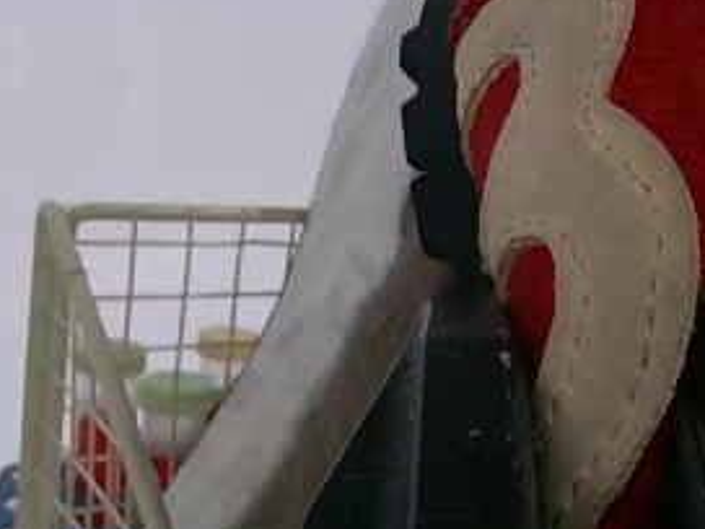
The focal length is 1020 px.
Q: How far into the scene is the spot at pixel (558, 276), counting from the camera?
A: 7.3 cm.
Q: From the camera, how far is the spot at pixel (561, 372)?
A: 7.1 cm.
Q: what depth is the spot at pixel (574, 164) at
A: 7.4 cm.
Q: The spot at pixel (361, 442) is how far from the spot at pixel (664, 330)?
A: 2.2 cm.
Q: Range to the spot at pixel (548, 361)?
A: 7.2 cm.
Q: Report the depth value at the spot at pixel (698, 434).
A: 6.5 cm.
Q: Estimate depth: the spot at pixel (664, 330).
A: 6.7 cm.
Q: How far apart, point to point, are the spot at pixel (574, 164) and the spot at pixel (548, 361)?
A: 1.5 cm.
